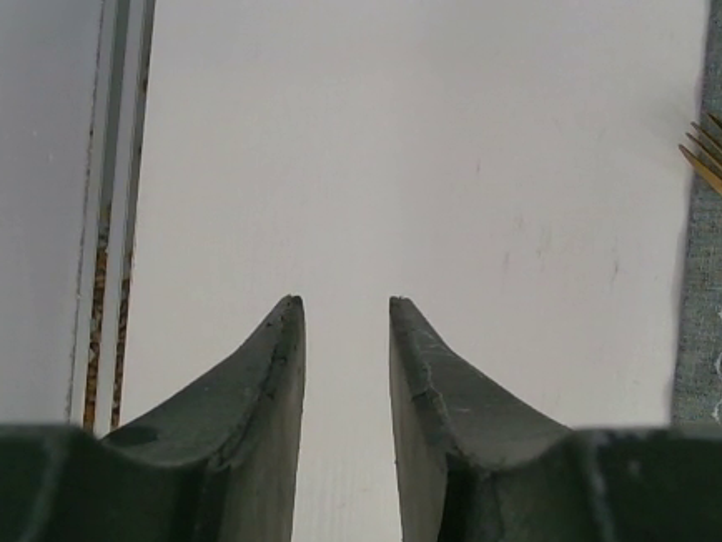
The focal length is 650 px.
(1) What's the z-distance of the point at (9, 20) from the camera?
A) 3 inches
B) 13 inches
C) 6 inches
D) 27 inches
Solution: B) 13 inches
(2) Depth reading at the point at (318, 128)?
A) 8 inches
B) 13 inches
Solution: B) 13 inches
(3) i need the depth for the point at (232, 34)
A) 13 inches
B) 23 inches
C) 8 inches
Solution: A) 13 inches
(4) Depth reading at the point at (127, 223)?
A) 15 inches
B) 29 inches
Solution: A) 15 inches
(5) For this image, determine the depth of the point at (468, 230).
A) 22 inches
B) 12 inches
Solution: B) 12 inches
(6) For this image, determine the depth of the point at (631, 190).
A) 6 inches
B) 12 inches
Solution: B) 12 inches
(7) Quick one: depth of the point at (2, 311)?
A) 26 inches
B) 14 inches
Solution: B) 14 inches
